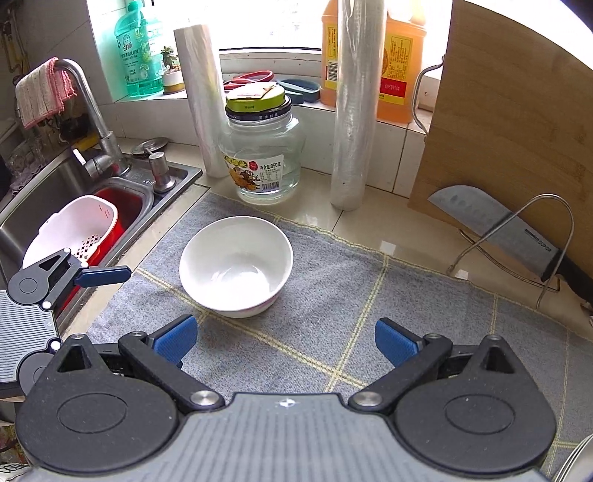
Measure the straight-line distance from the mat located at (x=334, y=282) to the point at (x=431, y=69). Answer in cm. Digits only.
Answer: 25.3
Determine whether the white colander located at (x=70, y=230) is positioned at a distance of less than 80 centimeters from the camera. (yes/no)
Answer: Yes.
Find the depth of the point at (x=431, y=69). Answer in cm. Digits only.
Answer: 20.5
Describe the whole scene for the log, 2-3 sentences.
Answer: A gripper with blue-tipped fingers is over a kitchen counter, with a white bowl sitting on a grey mat ahead of it. A sink with a red and white basket is on the left, and a knife and wooden board are on the right. Along the back are a glass jar, rolls of clear plastic and bottles on a windowsill.
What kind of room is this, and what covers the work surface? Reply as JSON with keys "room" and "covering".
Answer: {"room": "kitchen", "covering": "grey cloth mat with yellow lines"}
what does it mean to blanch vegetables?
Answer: Boil briefly, then cool in ice water
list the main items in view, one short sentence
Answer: There's a white bowl, a glass jar, two rolls of clear plastic, a knife, a wooden board, some bottles and a sink with a red and white basket.
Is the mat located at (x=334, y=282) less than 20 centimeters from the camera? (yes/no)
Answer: No.
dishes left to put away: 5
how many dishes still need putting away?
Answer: 5 dishes
